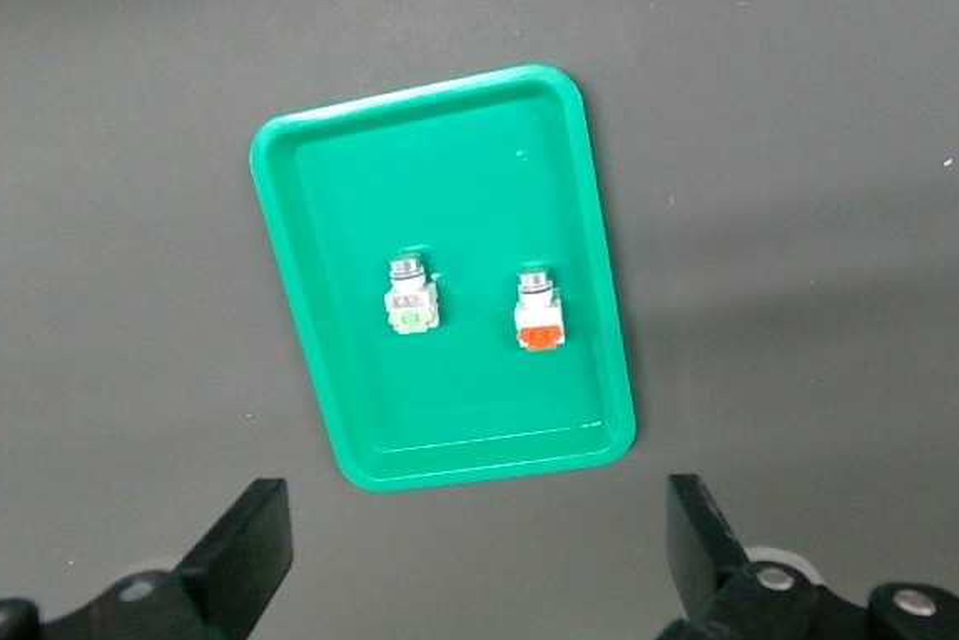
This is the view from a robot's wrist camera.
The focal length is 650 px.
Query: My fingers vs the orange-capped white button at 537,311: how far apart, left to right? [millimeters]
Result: Looks like 22 millimeters right.
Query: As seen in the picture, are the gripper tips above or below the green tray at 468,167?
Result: The gripper tips appear below the green tray at 468,167 in the picture.
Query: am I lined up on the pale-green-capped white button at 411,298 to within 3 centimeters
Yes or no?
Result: no
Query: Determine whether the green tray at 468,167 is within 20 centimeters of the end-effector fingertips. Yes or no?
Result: no
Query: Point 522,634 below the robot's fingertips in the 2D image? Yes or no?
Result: Yes.
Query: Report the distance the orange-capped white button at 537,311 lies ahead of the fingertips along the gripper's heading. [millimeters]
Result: About 350 millimeters along the axis.
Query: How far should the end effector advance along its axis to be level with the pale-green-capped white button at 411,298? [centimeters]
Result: About 35.9 centimeters along the axis.
